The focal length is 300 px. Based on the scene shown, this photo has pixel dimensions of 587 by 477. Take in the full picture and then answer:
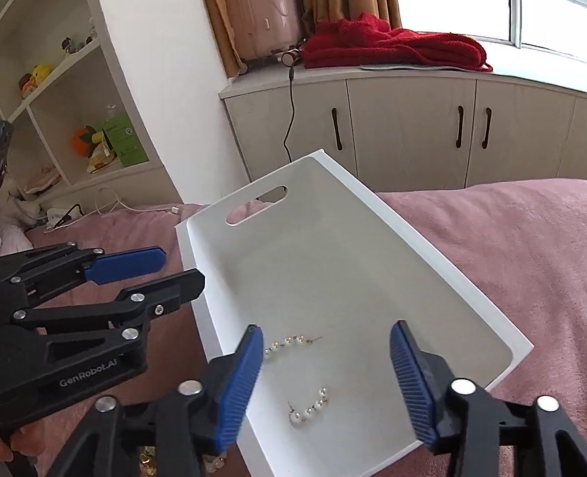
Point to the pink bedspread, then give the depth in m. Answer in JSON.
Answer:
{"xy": [572, 317], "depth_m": 0.191}

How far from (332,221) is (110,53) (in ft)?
1.67

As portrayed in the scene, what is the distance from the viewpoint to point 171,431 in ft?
0.19

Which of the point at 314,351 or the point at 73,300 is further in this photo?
the point at 73,300

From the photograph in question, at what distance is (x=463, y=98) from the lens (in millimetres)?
644

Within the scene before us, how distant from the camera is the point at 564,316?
197 millimetres

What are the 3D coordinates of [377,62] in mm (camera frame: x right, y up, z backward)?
(211, 475, -681)

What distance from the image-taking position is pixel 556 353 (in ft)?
0.59

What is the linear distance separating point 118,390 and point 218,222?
0.25m

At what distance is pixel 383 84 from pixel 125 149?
0.64 m

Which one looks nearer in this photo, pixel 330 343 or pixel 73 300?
pixel 330 343

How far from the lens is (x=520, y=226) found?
0.29 metres

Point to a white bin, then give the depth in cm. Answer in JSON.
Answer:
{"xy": [425, 279], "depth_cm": 20.5}

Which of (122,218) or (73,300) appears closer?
(73,300)

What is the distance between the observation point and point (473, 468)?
0.04 metres

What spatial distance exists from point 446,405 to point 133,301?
0.434 feet

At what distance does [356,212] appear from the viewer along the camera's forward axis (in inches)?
10.97

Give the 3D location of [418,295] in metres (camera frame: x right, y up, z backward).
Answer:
(0.102, -0.047, -0.228)

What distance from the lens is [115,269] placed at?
16.5cm
